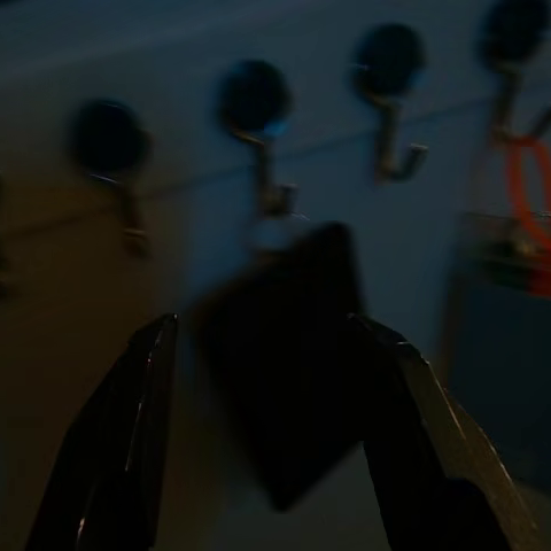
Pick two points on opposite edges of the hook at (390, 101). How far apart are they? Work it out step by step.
Actual span ~ 4.4 cm
Edges: (387, 24), (393, 179)
Apparent span = sqrt((393 - 387)**2 + (179 - 24)**2) = 155 px
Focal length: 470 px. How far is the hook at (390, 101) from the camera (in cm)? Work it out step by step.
Depth = focal length * actual span / apparent span = 470 * 4.4 / 155 = 13.3 cm
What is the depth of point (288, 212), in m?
0.138
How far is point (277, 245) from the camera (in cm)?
14.1
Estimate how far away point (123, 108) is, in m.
0.109
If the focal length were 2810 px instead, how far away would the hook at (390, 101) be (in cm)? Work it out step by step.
Depth = focal length * actual span / apparent span = 2810 * 4.4 / 155 = 79.8 cm
